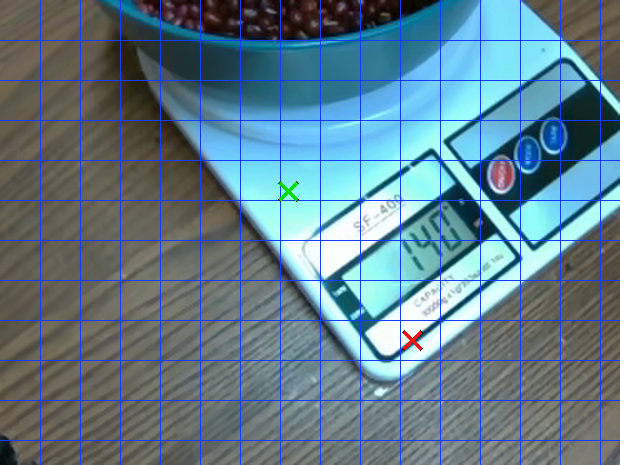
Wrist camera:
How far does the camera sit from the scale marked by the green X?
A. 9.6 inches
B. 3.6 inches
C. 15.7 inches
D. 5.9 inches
A
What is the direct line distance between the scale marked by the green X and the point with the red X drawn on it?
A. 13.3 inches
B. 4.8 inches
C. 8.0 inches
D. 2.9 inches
D
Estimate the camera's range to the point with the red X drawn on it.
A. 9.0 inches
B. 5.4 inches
A
